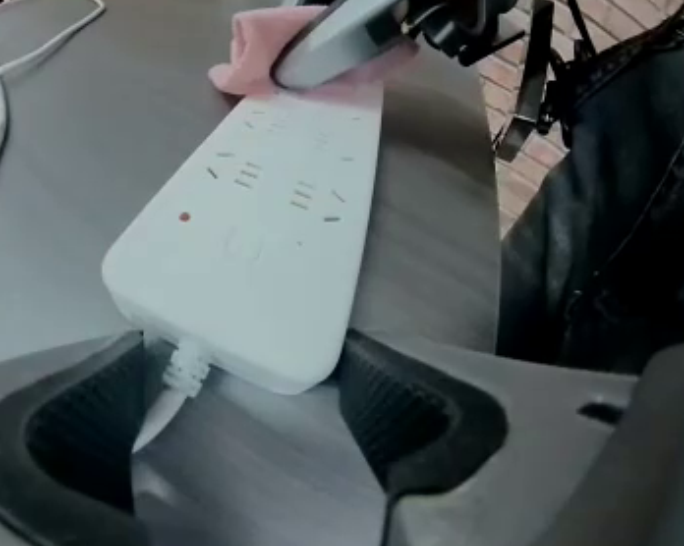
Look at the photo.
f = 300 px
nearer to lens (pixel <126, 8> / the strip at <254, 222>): The strip at <254, 222>.
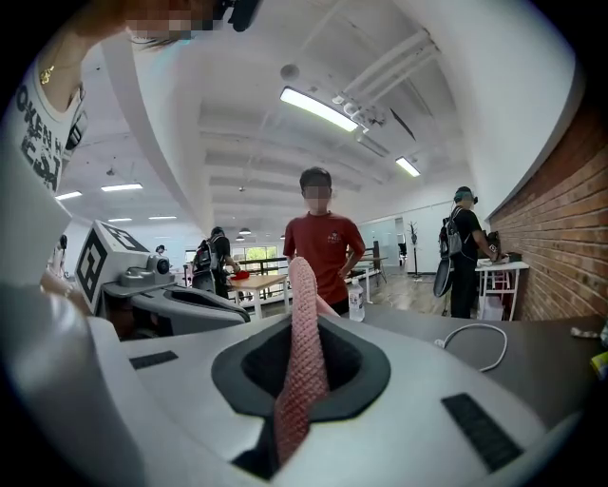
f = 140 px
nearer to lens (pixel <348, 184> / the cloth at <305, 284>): The cloth at <305, 284>.
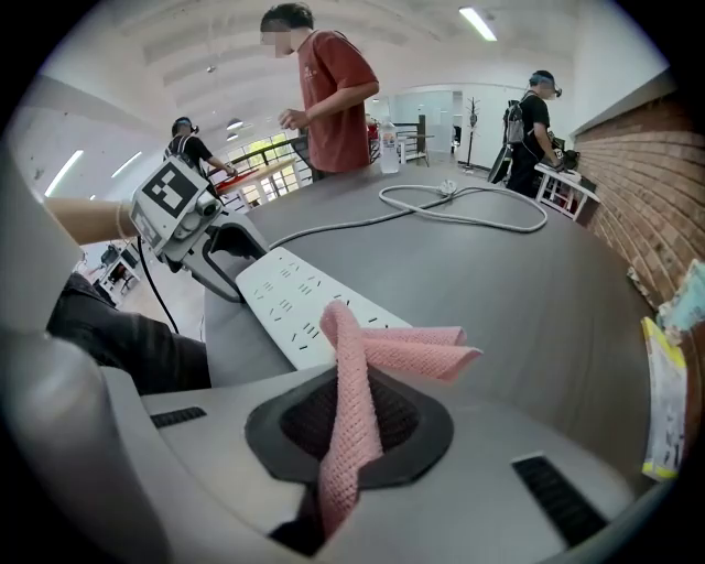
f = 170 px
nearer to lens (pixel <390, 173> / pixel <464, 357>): Pixel <464, 357>.
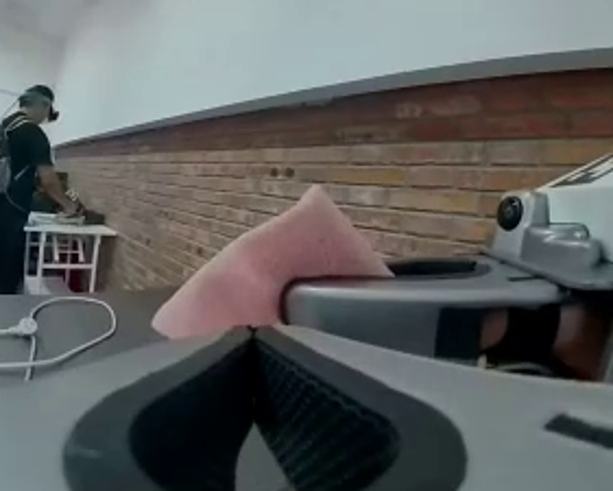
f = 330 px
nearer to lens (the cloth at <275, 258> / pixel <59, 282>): The cloth at <275, 258>.
